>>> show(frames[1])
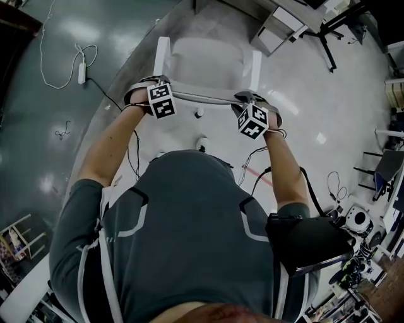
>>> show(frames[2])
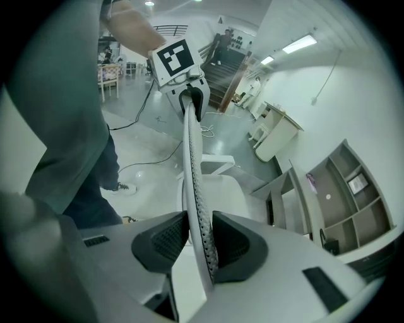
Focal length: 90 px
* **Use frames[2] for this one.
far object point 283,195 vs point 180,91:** point 283,195
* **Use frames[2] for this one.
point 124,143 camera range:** 43.5 inches
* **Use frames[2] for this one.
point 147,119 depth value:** 44.9 inches
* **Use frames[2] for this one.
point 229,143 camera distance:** 53.5 inches
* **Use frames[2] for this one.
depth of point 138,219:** 27.0 inches
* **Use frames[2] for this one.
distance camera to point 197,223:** 3.6 inches
